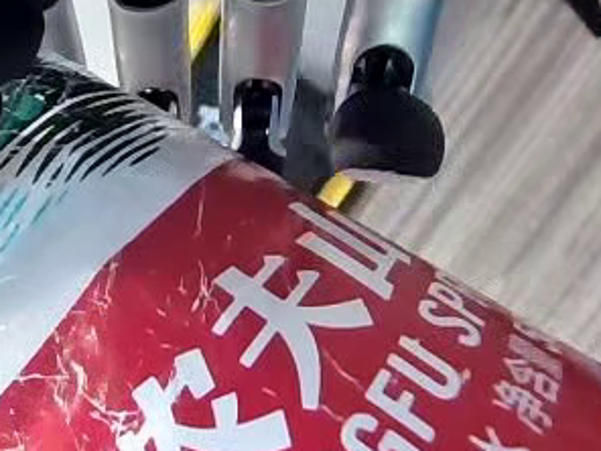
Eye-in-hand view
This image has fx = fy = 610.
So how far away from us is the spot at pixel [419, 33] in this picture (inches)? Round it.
6 inches.

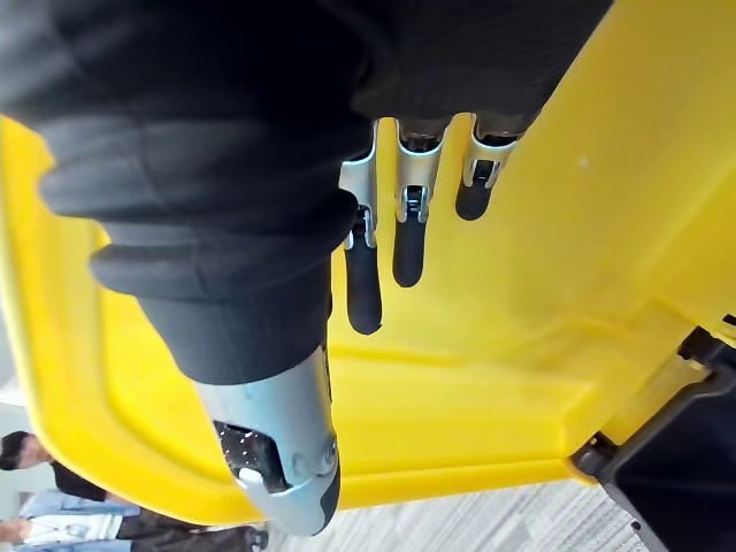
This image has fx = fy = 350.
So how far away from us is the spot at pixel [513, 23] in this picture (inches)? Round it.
2 inches.

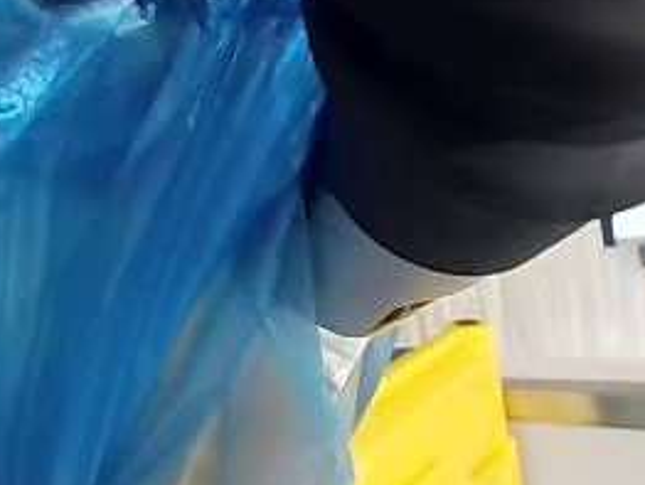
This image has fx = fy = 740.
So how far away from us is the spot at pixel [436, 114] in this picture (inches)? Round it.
3 inches.

